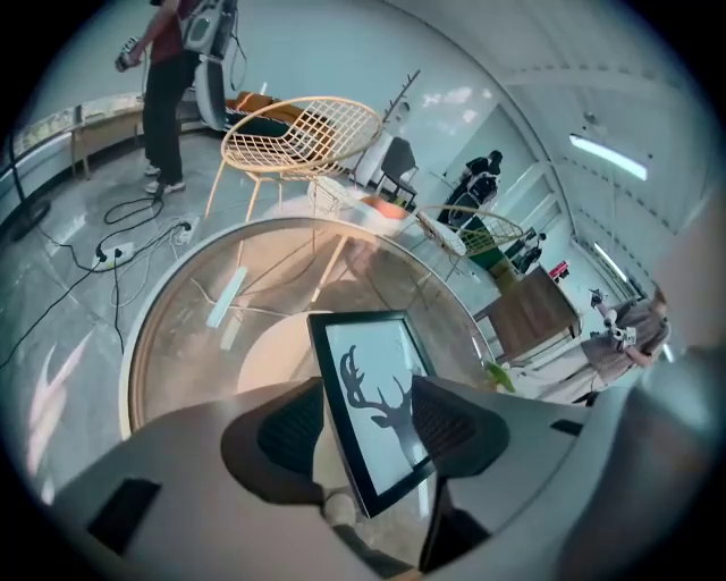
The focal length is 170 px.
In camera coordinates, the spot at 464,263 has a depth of 9.4 feet.
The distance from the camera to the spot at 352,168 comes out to 8.6 feet.
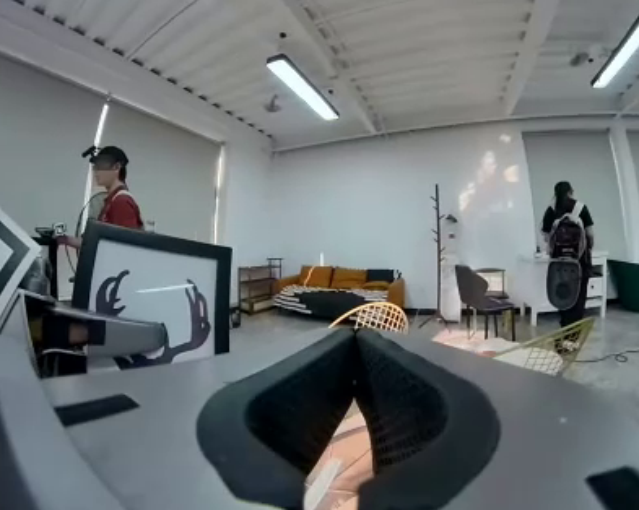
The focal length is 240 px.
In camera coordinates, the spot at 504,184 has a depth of 9.7 feet.
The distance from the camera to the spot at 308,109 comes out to 11.8 feet.
